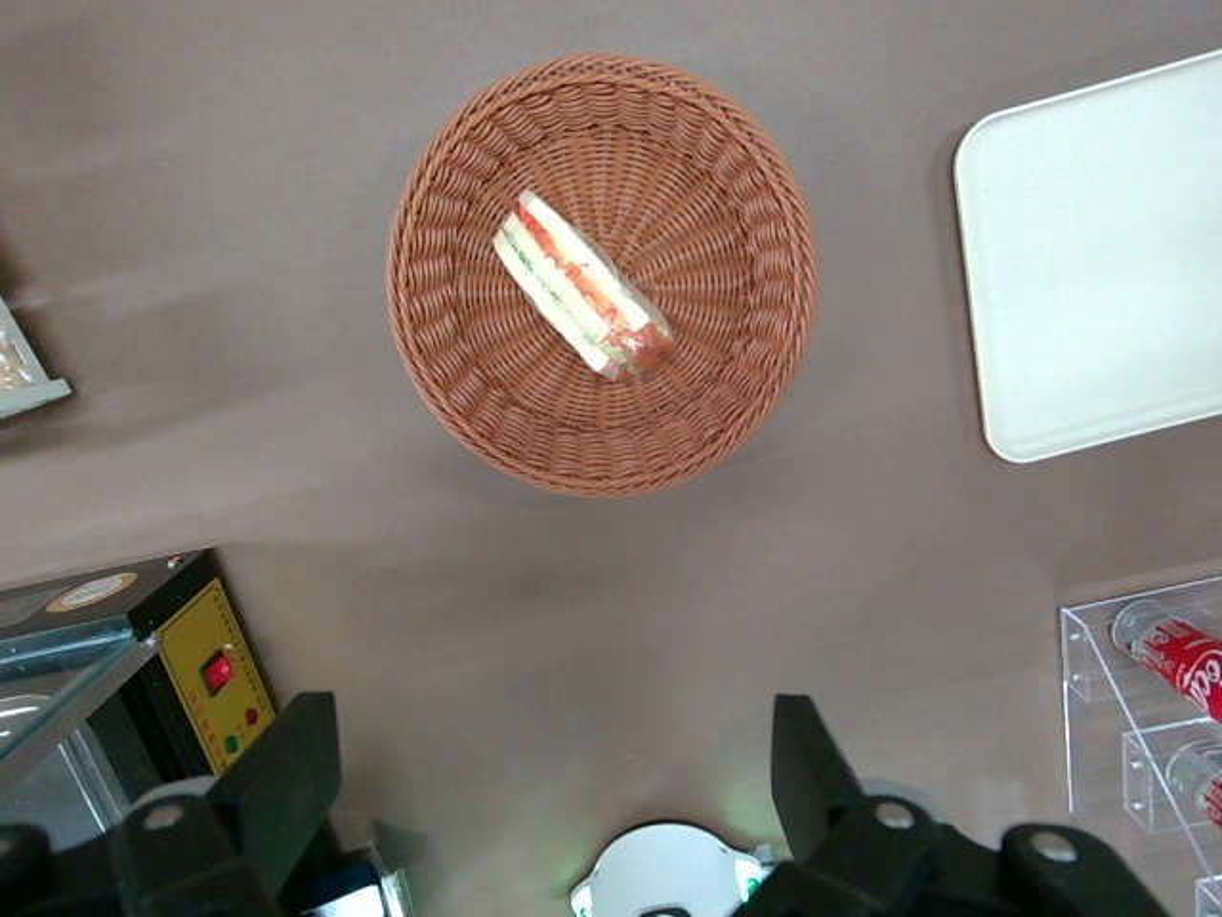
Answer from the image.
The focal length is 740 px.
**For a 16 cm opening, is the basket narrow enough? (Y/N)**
N

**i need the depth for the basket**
The image puts the basket at a depth of 54.8 cm.

